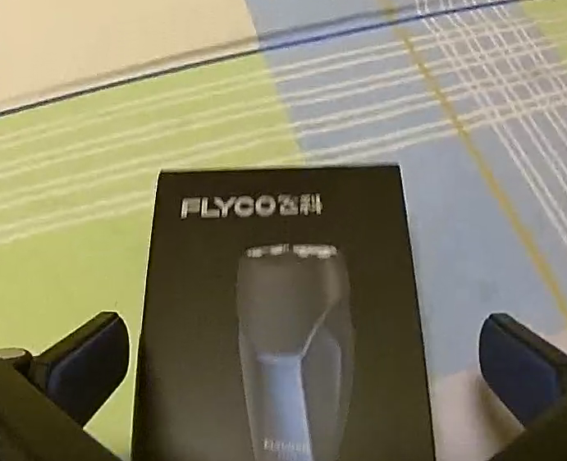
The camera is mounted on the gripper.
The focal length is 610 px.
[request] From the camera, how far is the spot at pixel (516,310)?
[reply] 21.4 cm
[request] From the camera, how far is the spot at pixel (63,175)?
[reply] 25.2 cm
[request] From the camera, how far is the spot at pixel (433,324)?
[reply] 21.3 cm
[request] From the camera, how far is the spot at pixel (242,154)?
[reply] 25.5 cm
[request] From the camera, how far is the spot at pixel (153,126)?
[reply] 26.4 cm
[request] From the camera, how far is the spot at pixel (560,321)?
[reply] 21.1 cm
